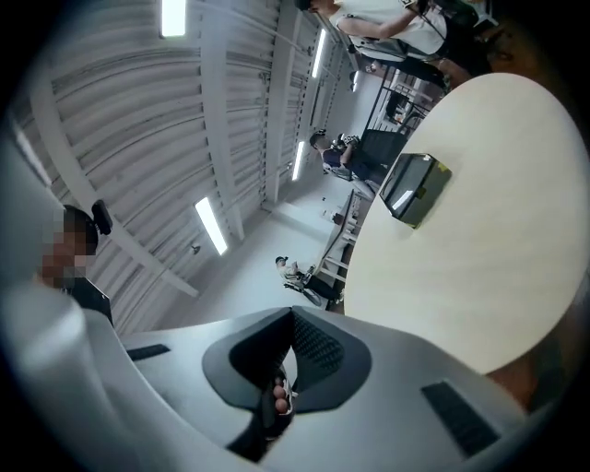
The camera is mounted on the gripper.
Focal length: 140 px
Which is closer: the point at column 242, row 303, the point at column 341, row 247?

The point at column 242, row 303.

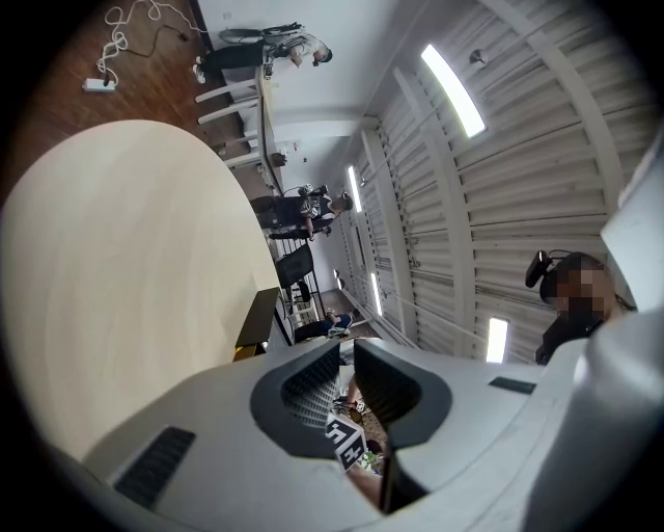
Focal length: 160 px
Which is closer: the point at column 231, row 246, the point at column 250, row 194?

The point at column 231, row 246.

